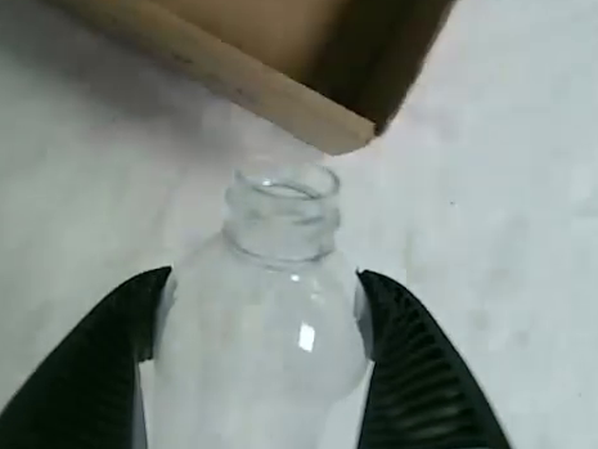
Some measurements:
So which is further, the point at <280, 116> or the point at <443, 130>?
the point at <443, 130>
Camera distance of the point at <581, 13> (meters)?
0.228 m
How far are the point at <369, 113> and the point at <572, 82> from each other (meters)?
0.095 m
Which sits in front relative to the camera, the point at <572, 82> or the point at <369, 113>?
the point at <369, 113>
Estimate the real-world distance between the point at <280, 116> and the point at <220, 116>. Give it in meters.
0.028 m
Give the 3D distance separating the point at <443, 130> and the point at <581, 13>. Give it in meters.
0.072 m
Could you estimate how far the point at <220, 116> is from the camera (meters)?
0.206 m
